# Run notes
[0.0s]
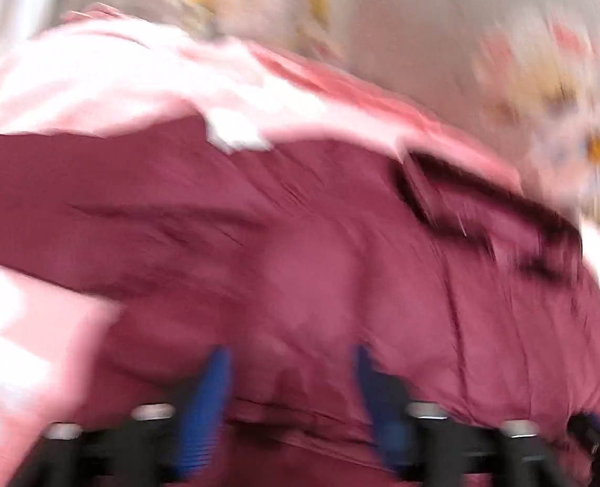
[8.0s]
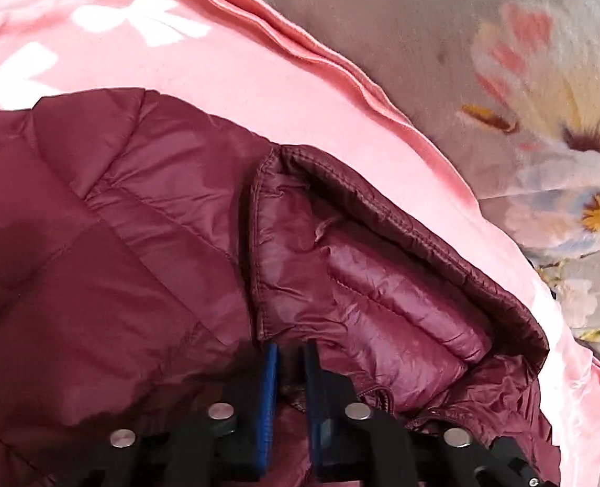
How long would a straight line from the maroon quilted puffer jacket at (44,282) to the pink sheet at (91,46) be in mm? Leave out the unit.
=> 179
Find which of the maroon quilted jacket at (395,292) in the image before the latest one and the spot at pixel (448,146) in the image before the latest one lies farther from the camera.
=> spot at pixel (448,146) in the image before the latest one
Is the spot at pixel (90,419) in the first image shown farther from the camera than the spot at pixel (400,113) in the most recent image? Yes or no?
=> No
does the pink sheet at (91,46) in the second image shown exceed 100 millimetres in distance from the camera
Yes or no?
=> Yes
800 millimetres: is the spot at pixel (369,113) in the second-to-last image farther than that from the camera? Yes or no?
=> No
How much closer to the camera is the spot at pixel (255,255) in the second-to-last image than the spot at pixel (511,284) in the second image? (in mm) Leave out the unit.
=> 128
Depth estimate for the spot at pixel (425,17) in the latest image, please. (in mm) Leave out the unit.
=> 196
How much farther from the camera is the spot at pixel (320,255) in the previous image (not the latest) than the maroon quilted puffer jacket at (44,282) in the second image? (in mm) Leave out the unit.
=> 121
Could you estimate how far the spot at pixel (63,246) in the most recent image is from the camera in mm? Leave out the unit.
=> 97
